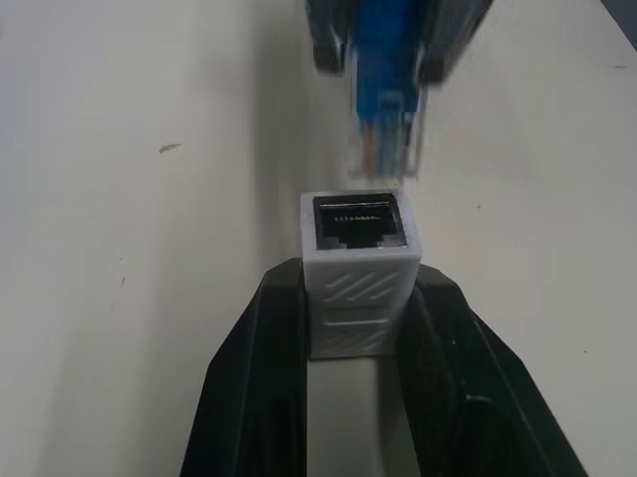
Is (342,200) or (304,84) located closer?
(342,200)

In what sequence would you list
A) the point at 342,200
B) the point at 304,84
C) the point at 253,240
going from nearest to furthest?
the point at 342,200, the point at 253,240, the point at 304,84

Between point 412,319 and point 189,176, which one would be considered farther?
point 189,176

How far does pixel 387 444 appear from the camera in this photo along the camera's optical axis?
81mm

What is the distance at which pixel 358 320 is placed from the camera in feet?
0.28

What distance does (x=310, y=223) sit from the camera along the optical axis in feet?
0.25

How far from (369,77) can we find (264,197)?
0.186ft

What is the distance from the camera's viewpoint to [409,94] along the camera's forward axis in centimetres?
6.7

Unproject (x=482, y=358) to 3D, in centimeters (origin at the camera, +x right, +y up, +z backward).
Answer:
(2.5, -1.8, -6.4)

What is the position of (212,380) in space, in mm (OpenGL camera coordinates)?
(-16, -21, -63)

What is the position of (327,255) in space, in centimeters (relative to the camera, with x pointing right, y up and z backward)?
(0.2, -0.3, -7.3)

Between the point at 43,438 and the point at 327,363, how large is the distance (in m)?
0.06

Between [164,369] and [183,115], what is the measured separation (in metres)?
0.08

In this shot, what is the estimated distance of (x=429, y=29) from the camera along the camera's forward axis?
5.9 centimetres

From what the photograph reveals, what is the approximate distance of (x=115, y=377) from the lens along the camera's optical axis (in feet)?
0.29

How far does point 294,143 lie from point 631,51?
129 millimetres

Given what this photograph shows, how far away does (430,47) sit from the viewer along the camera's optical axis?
0.06m

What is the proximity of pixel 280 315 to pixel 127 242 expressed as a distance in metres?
0.06

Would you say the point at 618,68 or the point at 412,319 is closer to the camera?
the point at 412,319

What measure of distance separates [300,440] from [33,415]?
61mm

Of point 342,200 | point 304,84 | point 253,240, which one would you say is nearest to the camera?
point 342,200

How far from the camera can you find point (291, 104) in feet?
0.45

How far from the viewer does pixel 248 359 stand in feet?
0.21
